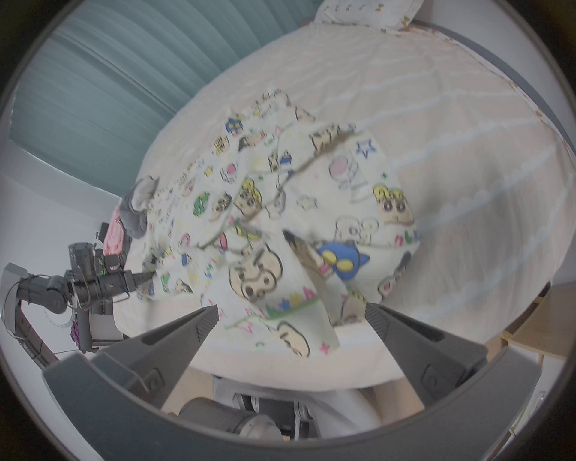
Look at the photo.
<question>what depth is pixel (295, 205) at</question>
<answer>18.1 centimetres.</answer>
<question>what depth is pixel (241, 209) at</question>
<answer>19.3 centimetres.</answer>
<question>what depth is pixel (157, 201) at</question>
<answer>38.4 centimetres.</answer>
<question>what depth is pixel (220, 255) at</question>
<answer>18.5 centimetres.</answer>
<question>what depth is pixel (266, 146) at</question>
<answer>23.3 centimetres.</answer>
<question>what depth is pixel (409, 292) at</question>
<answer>11.1 centimetres.</answer>
